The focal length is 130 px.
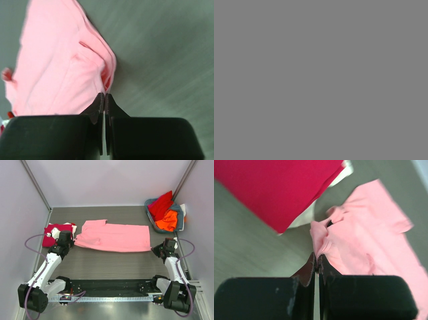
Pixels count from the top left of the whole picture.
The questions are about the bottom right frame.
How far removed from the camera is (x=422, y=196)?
0.463 m

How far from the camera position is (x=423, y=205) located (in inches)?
18.35

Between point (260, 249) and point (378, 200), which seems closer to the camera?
point (260, 249)

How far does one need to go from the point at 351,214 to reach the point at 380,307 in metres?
0.320

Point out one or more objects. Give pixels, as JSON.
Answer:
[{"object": "white t-shirt", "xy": [301, 217]}]

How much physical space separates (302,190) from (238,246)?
154 mm

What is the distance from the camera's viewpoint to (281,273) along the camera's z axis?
10.74 inches

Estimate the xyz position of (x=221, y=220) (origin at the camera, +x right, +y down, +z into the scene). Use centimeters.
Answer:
(-17.3, -3.5, 22.6)

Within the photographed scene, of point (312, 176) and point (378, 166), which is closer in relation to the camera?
point (312, 176)

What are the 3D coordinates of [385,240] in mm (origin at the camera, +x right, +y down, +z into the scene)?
(193, -3, 391)

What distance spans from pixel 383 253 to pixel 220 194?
1.335 feet

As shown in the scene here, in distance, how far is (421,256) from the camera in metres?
0.478

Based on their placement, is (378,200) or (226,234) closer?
(226,234)

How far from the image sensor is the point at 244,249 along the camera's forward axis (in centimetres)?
24.2

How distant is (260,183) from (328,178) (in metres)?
0.118

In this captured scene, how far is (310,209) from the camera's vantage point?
0.279 meters

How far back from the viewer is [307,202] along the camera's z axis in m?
0.212

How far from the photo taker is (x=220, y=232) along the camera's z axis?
226mm
